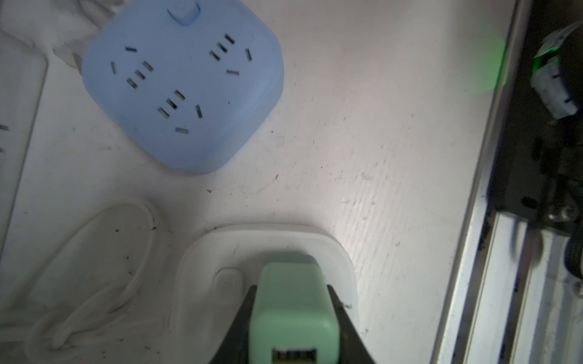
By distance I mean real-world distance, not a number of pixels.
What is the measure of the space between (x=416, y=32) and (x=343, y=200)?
0.368ft

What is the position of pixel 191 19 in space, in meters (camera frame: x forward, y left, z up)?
(0.099, 0.048, 0.071)

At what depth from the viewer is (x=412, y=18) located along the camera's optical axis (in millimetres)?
133

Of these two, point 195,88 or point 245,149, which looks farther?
point 245,149

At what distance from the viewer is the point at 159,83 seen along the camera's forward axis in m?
0.10

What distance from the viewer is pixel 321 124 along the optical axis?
0.13 metres

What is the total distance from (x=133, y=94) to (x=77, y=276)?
0.353 ft

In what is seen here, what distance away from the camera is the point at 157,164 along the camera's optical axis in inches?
4.93

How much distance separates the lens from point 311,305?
63mm

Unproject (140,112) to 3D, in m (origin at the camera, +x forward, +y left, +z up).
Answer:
(0.097, 0.071, 0.029)

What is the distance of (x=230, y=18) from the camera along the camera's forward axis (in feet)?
0.33

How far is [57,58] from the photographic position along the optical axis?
0.13 metres

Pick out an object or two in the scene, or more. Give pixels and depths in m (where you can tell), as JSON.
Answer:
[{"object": "white rounded-square socket block", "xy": [271, 242]}, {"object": "pale-blue rounded-square socket block", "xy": [183, 85], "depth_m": 0.098}, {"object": "mint-green cube USB plug", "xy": [294, 318]}]

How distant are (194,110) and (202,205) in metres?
0.05

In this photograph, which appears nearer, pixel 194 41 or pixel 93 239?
pixel 194 41

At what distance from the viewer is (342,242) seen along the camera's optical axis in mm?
125

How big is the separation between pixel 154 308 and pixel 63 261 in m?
0.06
